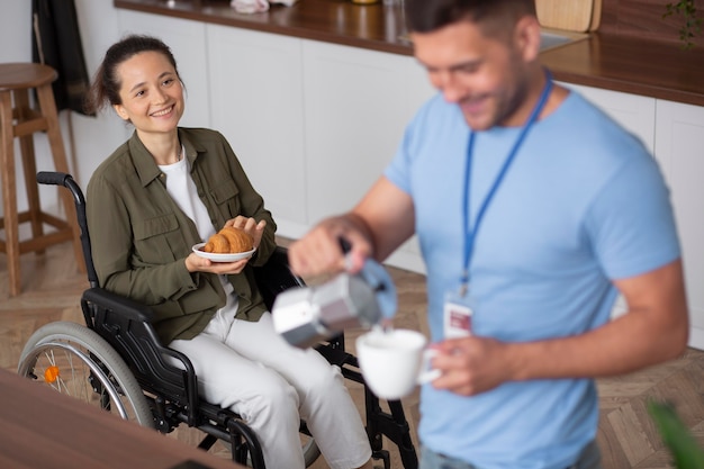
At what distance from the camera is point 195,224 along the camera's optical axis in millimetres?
2633

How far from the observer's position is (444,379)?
139 centimetres

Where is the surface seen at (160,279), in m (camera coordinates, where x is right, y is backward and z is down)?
(-0.43, -2.50, 0.10)

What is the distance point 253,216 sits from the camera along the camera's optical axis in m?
2.74

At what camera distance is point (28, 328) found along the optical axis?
13.0 ft

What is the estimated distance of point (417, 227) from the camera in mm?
1625

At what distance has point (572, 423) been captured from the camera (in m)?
1.55

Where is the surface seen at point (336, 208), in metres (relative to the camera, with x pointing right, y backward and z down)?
(-0.06, -4.42, -0.10)

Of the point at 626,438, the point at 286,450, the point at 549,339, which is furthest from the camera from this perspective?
the point at 626,438

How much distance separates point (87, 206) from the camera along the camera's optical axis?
2.56 m

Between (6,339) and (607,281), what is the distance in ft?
9.43

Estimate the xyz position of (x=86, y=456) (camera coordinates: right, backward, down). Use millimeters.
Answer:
(-412, -1739, 343)

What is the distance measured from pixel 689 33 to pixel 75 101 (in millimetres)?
2523

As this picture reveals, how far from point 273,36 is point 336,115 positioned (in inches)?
15.5

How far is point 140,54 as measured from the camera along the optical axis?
2639mm

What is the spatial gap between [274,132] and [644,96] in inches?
63.3

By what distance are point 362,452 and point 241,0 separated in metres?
2.41

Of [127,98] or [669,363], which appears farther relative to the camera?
[669,363]

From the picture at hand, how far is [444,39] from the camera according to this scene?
4.55 ft

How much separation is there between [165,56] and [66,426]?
112cm

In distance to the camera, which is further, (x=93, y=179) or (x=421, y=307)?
(x=421, y=307)

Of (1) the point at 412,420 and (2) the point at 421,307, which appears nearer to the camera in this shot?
(1) the point at 412,420

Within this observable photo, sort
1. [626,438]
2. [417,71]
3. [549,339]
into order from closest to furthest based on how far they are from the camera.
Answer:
[549,339] → [626,438] → [417,71]
